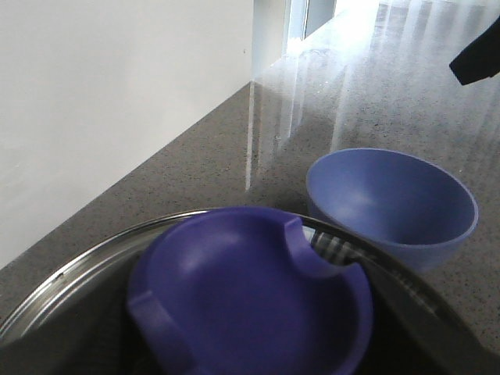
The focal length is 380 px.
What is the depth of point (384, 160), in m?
0.40
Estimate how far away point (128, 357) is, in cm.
9.6
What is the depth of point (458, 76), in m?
0.31
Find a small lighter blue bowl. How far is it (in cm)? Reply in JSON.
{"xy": [398, 201], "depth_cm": 41.0}
